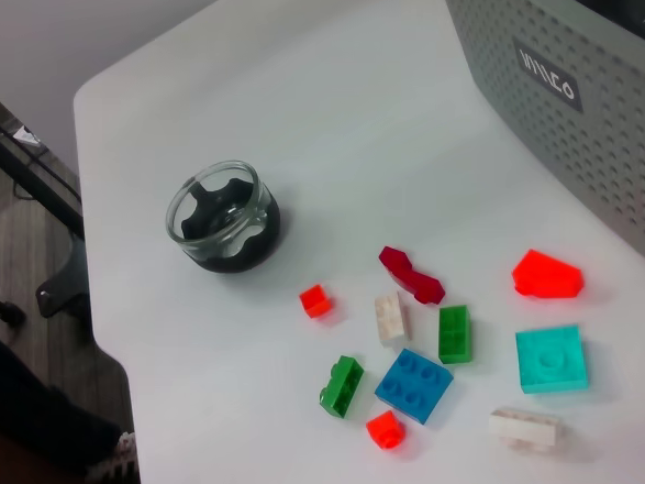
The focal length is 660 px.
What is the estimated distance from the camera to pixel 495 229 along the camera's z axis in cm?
40.5

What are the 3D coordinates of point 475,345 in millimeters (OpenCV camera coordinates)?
(84, 57, 365)

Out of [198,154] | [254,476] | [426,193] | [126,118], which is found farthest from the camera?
[126,118]

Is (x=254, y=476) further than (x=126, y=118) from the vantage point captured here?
No

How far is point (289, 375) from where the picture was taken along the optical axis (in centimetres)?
40.7

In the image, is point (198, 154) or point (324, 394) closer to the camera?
point (324, 394)

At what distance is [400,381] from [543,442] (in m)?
0.079

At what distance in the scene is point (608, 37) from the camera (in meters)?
0.245

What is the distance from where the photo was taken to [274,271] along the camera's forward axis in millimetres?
465

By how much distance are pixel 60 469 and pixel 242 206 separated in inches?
37.07

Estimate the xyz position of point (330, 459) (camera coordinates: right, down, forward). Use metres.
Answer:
(0.004, 0.117, 0.363)

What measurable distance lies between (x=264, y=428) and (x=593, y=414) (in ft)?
0.596

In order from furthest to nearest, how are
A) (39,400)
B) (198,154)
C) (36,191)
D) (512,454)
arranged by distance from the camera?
(36,191) → (39,400) → (198,154) → (512,454)

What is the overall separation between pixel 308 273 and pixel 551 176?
0.168m

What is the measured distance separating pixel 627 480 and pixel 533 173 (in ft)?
0.631

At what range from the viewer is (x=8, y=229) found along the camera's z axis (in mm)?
2194

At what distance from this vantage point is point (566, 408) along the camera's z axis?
325 millimetres

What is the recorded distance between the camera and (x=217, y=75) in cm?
65.5

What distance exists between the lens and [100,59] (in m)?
0.809

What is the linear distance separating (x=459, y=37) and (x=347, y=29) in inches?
7.75

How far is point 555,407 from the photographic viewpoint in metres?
0.327

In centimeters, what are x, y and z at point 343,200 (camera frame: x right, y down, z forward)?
(1.5, -3.0, 47.7)
